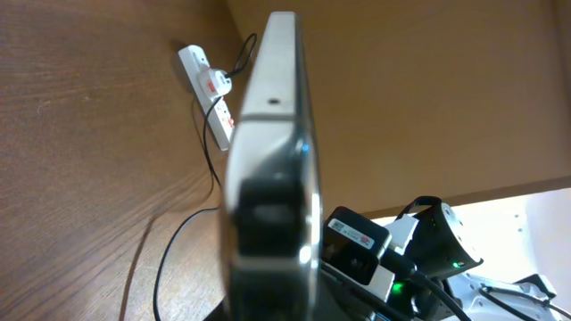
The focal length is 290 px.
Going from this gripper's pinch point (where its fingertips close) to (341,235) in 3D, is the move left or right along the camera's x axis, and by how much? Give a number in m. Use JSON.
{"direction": "right", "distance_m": 0.038}

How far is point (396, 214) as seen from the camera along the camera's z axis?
0.81m

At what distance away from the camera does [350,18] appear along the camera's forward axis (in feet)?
2.51

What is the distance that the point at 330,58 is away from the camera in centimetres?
79.8

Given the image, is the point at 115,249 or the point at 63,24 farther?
the point at 63,24

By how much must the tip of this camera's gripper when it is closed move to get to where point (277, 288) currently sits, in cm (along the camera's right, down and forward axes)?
(-0.1, -0.8, -3.6)

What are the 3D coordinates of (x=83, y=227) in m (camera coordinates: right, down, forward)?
(-0.200, 0.066, 0.284)

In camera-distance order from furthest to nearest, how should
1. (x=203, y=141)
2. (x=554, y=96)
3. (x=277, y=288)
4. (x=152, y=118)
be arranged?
(x=554, y=96), (x=203, y=141), (x=152, y=118), (x=277, y=288)

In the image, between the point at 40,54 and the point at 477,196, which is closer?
the point at 40,54

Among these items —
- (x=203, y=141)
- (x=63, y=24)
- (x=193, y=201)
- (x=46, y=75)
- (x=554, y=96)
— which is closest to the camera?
(x=46, y=75)

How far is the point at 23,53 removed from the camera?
0.28m

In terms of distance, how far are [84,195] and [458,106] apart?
790mm

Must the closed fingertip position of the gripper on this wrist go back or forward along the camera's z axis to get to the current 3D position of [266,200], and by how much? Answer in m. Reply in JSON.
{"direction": "back", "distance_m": 0.037}

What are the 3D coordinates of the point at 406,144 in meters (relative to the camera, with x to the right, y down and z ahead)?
(0.323, -0.043, 0.776)

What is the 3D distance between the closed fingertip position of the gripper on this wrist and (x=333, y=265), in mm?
134

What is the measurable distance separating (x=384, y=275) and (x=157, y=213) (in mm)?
295

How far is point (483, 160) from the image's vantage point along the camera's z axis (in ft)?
2.40

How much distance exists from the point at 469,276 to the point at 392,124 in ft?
1.62

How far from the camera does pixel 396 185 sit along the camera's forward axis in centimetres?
80.3

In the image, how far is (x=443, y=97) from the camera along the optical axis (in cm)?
73.0

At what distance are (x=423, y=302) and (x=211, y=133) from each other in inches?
17.23

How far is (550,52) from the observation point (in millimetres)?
655

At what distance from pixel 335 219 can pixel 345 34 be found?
701mm

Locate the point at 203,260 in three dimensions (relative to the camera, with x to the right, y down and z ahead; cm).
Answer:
(-12.3, 15.0, 43.4)

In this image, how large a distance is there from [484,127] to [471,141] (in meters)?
0.04

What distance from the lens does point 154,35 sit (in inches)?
19.05
